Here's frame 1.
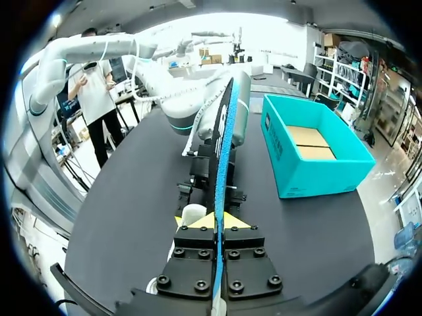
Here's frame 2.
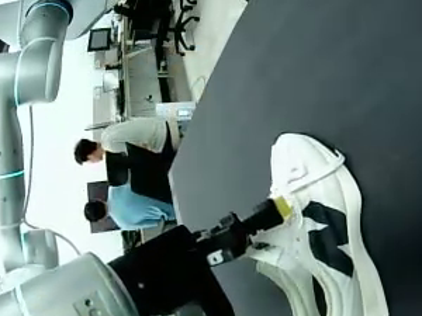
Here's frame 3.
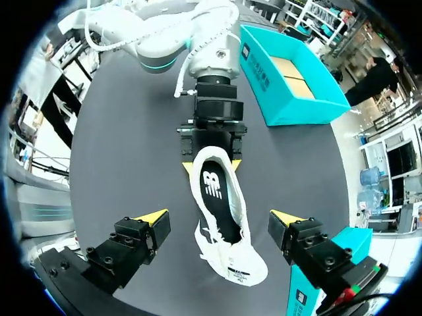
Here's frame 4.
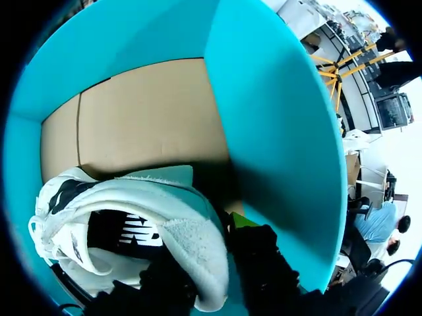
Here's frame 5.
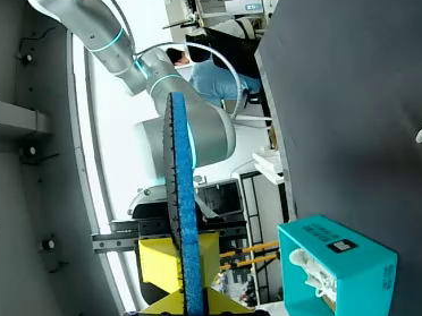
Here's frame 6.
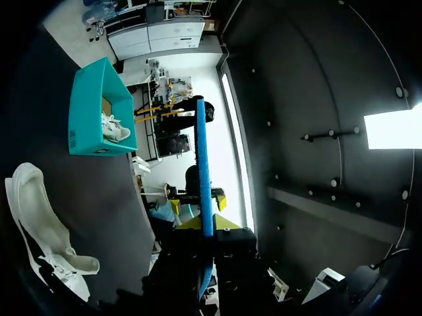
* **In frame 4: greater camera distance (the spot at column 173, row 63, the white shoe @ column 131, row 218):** the spot at column 173, row 63
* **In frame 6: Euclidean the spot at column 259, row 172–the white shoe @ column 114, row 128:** 326.7 centimeters
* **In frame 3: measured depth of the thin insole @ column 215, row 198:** 27.0 centimeters
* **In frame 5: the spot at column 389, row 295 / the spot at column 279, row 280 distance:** 323.7 centimeters
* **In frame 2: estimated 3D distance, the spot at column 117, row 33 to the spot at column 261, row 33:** 460.6 centimeters
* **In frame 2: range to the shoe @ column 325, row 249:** 29.9 centimeters
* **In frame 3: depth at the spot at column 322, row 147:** 38.0 centimeters
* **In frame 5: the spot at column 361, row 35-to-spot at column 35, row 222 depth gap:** 208.7 centimeters
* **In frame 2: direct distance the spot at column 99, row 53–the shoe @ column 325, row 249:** 472.9 centimeters
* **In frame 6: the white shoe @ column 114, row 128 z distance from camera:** 43.2 centimeters
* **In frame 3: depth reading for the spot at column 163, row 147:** 31.4 centimeters
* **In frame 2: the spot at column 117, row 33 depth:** 442.3 centimeters
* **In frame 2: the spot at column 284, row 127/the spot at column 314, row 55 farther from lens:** the spot at column 284, row 127
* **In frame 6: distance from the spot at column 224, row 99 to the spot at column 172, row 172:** 228.2 centimeters
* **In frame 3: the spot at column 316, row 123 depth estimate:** 39.3 centimeters
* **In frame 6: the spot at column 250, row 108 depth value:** 315.1 centimeters
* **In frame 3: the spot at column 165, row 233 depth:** 9.8 centimeters
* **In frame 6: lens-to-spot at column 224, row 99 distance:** 341.6 centimeters
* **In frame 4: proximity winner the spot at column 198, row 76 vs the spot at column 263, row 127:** the spot at column 263, row 127
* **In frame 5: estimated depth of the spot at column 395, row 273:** 30.5 centimeters
